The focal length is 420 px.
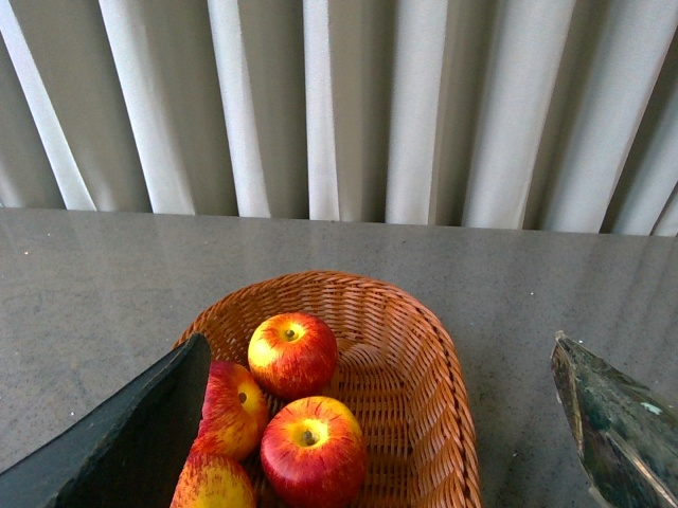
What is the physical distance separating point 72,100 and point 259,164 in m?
0.29

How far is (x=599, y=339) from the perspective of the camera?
1.494ft

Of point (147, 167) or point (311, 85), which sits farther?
point (147, 167)

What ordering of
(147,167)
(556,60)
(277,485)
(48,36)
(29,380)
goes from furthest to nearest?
1. (147,167)
2. (48,36)
3. (556,60)
4. (29,380)
5. (277,485)

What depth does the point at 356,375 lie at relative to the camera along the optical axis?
0.39m

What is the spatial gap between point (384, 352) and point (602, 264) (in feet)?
1.24

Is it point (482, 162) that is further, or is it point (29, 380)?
point (482, 162)

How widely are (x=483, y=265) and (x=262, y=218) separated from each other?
0.36 metres

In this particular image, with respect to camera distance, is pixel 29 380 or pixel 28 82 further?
pixel 28 82

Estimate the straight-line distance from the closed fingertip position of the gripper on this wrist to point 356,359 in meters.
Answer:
0.32

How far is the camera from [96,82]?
0.62 meters

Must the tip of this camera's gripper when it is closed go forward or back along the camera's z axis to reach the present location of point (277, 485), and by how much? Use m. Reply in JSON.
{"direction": "forward", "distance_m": 0.152}

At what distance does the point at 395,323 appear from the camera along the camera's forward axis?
0.40 m

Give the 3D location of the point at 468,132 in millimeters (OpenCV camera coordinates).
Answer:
(195, -190, 628)

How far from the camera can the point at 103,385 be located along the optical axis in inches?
16.08

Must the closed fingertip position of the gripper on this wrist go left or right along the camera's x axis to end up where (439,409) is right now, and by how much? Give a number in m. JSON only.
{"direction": "right", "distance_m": 0.065}

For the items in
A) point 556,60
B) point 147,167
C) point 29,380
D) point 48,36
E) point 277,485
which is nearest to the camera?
point 277,485

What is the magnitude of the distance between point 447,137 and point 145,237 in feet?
1.60

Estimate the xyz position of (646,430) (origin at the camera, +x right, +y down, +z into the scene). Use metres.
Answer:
(0.052, 0.029, 0.070)

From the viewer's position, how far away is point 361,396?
37.1cm

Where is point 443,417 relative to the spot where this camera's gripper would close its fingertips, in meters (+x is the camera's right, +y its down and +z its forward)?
(0.065, 0.090, 0.195)

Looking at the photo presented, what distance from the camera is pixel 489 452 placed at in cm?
34.2

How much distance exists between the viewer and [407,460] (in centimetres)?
31.5

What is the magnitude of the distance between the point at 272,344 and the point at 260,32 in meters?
0.43

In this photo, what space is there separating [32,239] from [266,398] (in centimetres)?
55.3

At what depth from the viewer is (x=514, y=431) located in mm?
358

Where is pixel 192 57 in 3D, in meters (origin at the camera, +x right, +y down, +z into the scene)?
(-0.211, -0.293, 0.608)
